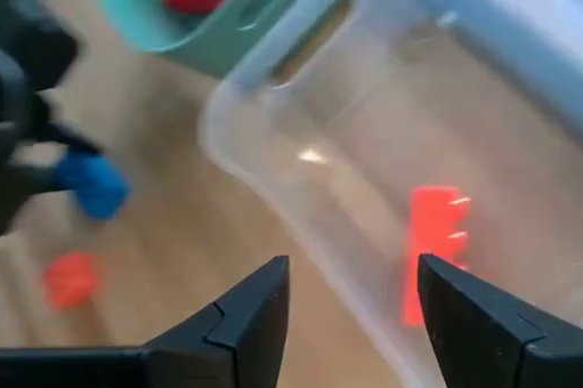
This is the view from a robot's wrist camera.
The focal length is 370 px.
Looking down the gripper's axis, how far ahead of the tips is the orange block near <71, 280>?
147mm
In the picture from the camera on the wrist, what's the up/down difference between the orange block near <71, 280> and the gripper's direction line?
Down: 95mm
State the lateral offset of the orange block near <71, 280> with respect to the gripper tips.
Left: 203mm
